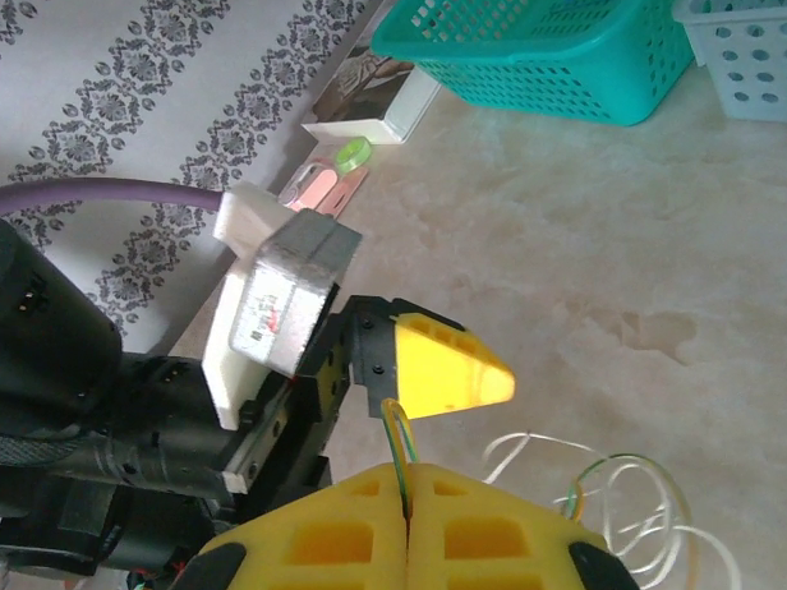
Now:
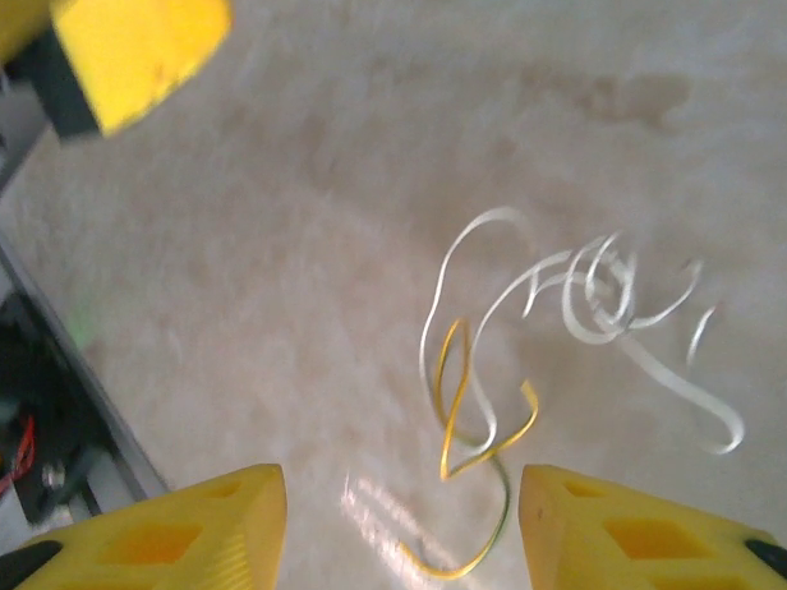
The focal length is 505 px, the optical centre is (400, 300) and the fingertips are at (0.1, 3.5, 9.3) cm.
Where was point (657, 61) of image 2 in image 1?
[669, 303]
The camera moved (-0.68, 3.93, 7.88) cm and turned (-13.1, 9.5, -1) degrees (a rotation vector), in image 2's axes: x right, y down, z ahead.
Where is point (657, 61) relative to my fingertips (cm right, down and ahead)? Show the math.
Same point in image 1: (669, 303)
Lens distortion: small
With the camera's turn undone = (669, 303) rotated by (13.1, -9.5, 1) degrees = (575, 193)
Parallax in y = 193 - 61 = 132 px
Pixels from centre = 193 - 300 = -107 px
Depth = (focal length · move down - pixels from centre · move ahead) / parallax = (505 · 3.93 - (-107) · 7.88) / 132 = (1984.65 - (-843.16)) / 132 = 2827.81 / 132 = 21.4 cm
Right of the camera ≈ 11.1 cm
Down from the camera ≈ -10.3 cm
From the fingertips = (right, down, depth) - fingertips = (11.1, -10.3, 21.4) - (0.1, 3.5, 9.3) = (11.0, -13.8, 12.1) cm
If I closed now, would that point be between the fingertips? no
